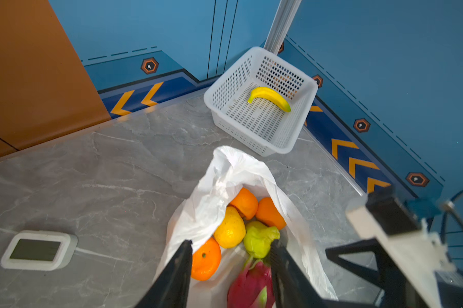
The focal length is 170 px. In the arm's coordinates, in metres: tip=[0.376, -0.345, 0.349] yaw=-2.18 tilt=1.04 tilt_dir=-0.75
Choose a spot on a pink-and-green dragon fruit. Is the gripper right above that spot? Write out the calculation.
Pink-and-green dragon fruit: at (251, 284)
Where the gripper would land: (194, 262)
Gap right in the picture ≈ 0.101 m
Gap up in the picture ≈ -0.032 m
Picture right, in the arm's axes = (cos(yaw), sin(yaw)) = (cos(-2.18), sin(-2.18)) = (-0.572, -0.820)
Picture up, in the arm's axes = (-sin(yaw), cos(yaw)) = (0.820, -0.572)
Move = gap right × picture right + gap up × picture up = 0.101 × (-0.572, -0.820) + (-0.032) × (0.820, -0.572) = (-0.084, -0.065) m
Target = tip + move = (0.376, -0.345) + (-0.084, -0.065) = (0.292, -0.410) m
Length of the move = √((-0.084)² + (-0.065)²) = 0.106 m
Lined up (within 0.02 m)? 0.106 ≥ 0.02, so no
